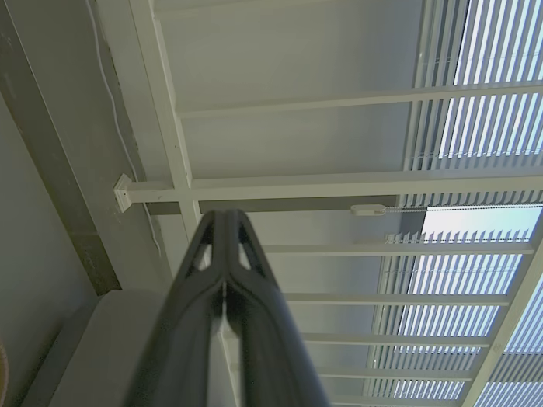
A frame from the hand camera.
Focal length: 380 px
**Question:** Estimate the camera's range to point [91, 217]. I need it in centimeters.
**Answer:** Approximately 73.9 cm

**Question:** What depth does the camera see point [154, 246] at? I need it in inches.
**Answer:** Approximately 43.7 in

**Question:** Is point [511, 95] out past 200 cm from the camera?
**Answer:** No

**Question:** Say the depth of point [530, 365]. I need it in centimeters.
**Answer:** Approximately 161.1 cm

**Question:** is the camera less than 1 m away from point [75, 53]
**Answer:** Yes

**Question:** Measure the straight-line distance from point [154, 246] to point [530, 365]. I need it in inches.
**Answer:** Approximately 60.3 in

